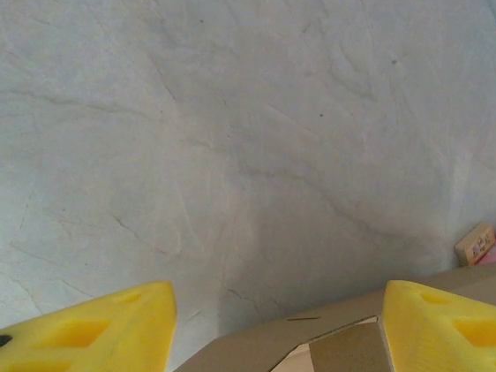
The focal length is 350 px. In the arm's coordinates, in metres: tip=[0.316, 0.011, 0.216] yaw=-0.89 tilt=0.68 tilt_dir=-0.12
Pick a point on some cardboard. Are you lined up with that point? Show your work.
Cardboard: at (324, 343)
Spot straight below the gripper: (149, 215)
Offset right in the image ≈ 0.060 m
Offset up in the image ≈ -0.053 m
Image right, in the arm's axes = (cos(yaw), sin(yaw)) = (cos(-0.89), sin(-0.89)) = (0.629, -0.777)
Image up, in the arm's axes = (-sin(yaw), cos(yaw)) = (0.777, 0.629)
Move = offset right × image right + offset up × image up = 0.060 × (0.629, -0.777) + (-0.053) × (0.777, 0.629) = (-0.003, -0.080) m
Goal = tip + move = (0.316, 0.011) + (-0.003, -0.080) = (0.313, -0.069) m
Length of the move = √((-0.003)² + (-0.080)²) = 0.080 m
Lined up (within 0.02 m)? 0.080 ≥ 0.02, so no
